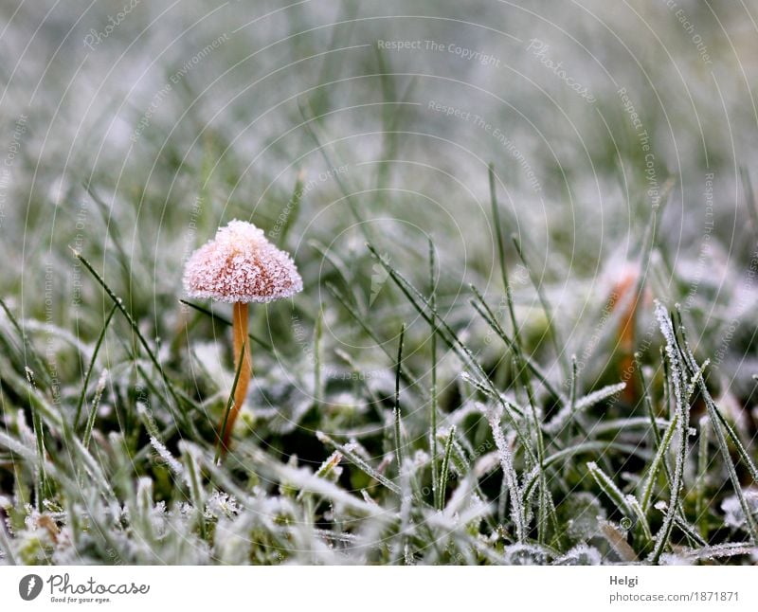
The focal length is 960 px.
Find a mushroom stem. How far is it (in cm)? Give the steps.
Position in the image: (243, 370)
Opposite edges: (225, 450), (245, 302)
Size in the image = sqrt((245 - 225)**2 + (450 - 302)**2) = 149 px
Physical size ~ 3.2 cm
Distance from the camera = focal length * physical size / size in the image = 960 * 3.2 / 149 = 20.6 cm
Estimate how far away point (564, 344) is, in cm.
24.5
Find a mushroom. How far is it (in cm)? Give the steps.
Position in the image: (241, 285)
Opposite edges: (224, 450), (243, 221)
Size in the image = sqrt((243 - 224)**2 + (450 - 221)**2) = 230 px
Physical size ~ 4.5 cm
Distance from the camera = focal length * physical size / size in the image = 960 * 4.5 / 230 = 18.8 cm
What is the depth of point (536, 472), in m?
0.19
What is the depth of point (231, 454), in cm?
20.6
